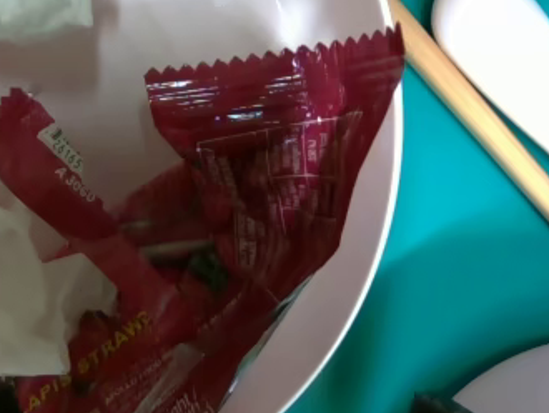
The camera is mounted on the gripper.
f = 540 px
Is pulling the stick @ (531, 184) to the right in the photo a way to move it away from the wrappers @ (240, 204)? yes
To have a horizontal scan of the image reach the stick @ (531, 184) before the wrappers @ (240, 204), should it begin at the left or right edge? right
